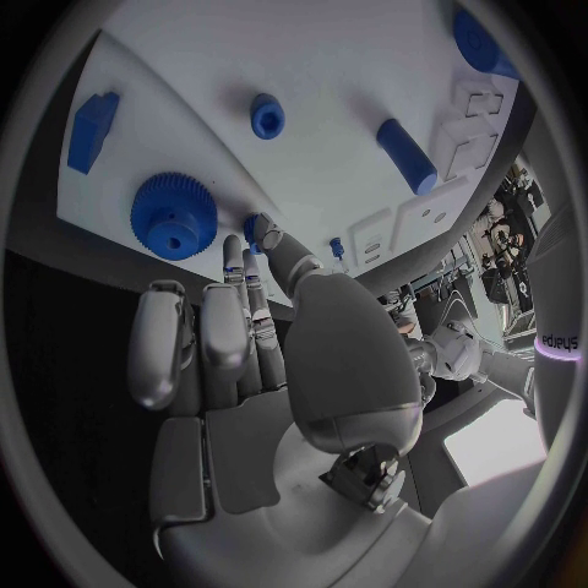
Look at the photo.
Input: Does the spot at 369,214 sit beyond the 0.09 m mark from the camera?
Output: yes
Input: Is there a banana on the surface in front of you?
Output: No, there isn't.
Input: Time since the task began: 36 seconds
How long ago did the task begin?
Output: 36 seconds ago
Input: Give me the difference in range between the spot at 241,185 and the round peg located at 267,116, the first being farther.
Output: 0.049 m
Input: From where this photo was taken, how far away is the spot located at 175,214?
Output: 0.078 m
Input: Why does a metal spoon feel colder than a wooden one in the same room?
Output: Metal conducts heat away from your hand faster than wood does.
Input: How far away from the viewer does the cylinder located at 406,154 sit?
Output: 0.060 m
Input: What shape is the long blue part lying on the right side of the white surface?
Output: It is a cylinder.
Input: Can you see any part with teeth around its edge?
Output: Yes, there is one.
